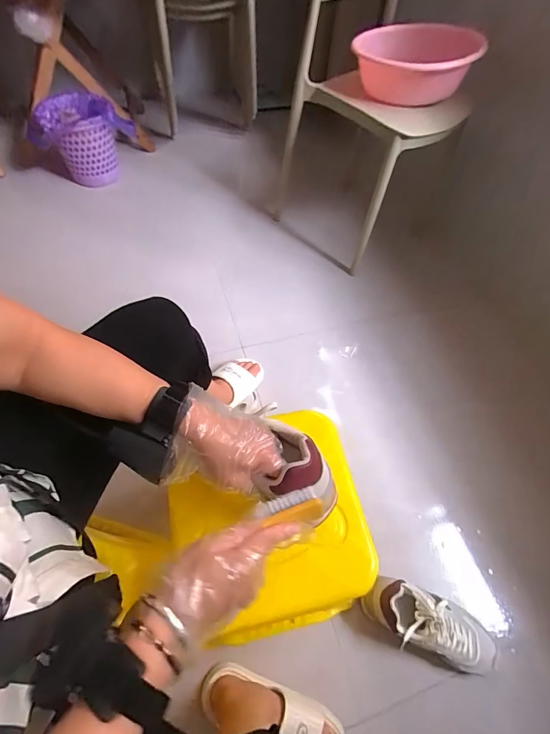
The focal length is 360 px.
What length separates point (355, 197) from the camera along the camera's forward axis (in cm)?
116.2

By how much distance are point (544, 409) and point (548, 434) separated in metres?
0.073

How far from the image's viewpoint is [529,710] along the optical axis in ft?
1.964

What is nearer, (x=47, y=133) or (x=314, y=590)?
(x=314, y=590)

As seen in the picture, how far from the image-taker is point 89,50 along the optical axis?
138.6 cm

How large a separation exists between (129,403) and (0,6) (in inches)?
52.96

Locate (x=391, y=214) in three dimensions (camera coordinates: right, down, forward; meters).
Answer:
(0.425, -0.553, 1.305)

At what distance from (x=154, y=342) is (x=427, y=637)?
64.8 cm

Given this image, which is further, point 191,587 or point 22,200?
point 22,200

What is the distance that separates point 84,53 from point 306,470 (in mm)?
1720

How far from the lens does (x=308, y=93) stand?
93.6 centimetres

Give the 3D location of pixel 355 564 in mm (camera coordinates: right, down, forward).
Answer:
(104, 254, 461)

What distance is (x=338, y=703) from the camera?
604mm

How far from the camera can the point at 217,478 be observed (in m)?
0.367

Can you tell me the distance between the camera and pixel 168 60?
51.81 inches

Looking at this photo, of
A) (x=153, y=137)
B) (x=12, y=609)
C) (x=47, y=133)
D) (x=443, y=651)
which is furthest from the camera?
(x=153, y=137)

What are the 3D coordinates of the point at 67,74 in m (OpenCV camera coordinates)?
(-0.656, -0.924, 1.134)

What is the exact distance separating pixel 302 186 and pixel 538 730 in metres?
1.430

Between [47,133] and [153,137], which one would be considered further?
[153,137]

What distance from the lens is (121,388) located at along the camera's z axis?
0.350 meters

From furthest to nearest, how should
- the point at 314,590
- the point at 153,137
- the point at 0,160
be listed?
the point at 153,137
the point at 0,160
the point at 314,590

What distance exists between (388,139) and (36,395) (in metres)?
0.939

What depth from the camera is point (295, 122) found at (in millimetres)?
1066
